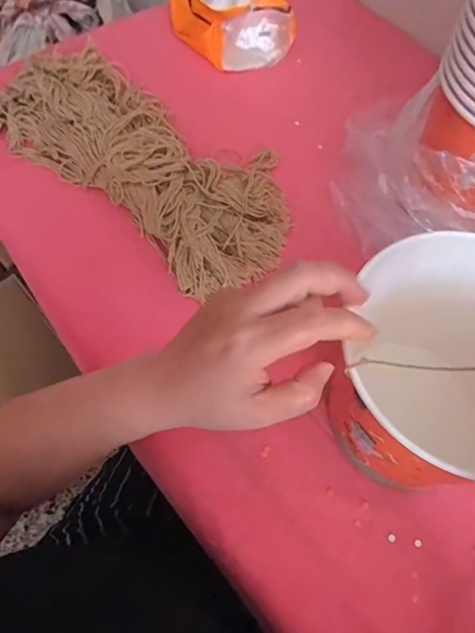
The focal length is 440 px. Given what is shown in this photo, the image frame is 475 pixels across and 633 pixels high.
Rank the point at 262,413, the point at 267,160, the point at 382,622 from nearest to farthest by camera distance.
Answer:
the point at 262,413, the point at 382,622, the point at 267,160

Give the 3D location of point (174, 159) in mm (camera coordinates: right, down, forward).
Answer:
(-59, -149, 446)

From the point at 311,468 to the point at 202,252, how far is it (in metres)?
0.214

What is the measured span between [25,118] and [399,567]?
1.871ft

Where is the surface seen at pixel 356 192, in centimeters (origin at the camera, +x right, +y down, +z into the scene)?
(12.3, -12.6, 46.6)

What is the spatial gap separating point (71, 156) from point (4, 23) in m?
0.783

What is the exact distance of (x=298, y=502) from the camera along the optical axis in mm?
336

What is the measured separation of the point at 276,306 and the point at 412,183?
26.7 centimetres

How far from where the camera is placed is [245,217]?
1.456 ft

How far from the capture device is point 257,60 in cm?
60.8

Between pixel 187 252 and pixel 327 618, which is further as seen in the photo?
pixel 187 252

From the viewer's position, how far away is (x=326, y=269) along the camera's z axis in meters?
0.228

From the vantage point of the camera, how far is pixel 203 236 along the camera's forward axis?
41.0cm

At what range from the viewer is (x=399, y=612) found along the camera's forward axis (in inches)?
11.45

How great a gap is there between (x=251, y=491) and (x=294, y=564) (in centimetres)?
6.3

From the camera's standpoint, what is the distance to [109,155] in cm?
46.1

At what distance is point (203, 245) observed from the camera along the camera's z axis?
410 millimetres

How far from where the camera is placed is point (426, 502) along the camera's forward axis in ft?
1.080

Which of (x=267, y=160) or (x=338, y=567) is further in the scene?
(x=267, y=160)

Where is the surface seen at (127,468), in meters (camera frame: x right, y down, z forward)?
(-0.136, 0.190, 0.534)

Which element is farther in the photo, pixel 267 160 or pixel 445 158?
pixel 267 160

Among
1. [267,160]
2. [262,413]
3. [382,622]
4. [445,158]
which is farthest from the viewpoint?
[267,160]

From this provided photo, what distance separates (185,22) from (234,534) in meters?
0.644
